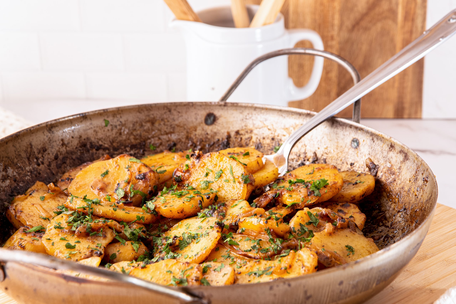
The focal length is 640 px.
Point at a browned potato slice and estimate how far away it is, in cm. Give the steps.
Location: (115, 180)
Edge pixels: (69, 184), (158, 179)
Size in the image = √((158 − 69)² + (184 − 179)²) = 89 px
True size ≈ 6.5 cm
Distance from the camera = focal length × true size / size in the image = 640 × 6.5 / 89 = 46.7 cm
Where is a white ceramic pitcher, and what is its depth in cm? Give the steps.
Location: (236, 53)
Edge pixels: (171, 23), (320, 75)
Size in the image = √((320 − 171)² + (75 − 23)²) = 158 px
True size ≈ 14.8 cm
Distance from the camera = focal length × true size / size in the image = 640 × 14.8 / 158 = 59.9 cm
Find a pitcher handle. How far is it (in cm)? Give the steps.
Location: (316, 68)
Edge pixels: (303, 98), (308, 29)
Size in the image = √((308 − 303)² + (98 − 29)²) = 69 px
True size ≈ 6.7 cm
Distance from the camera = focal length × true size / size in the image = 640 × 6.7 / 69 = 62.1 cm
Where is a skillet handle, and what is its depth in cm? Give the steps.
Location: (300, 53)
Edge pixels: (246, 68), (360, 77)
Size in the image = √((360 − 246)² + (77 − 68)²) = 114 px
True size ≈ 9.3 cm
Distance from the camera = focal length × true size / size in the image = 640 × 9.3 / 114 = 52.2 cm
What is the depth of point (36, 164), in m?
0.492
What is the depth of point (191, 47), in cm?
60.8
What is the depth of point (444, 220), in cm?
46.4
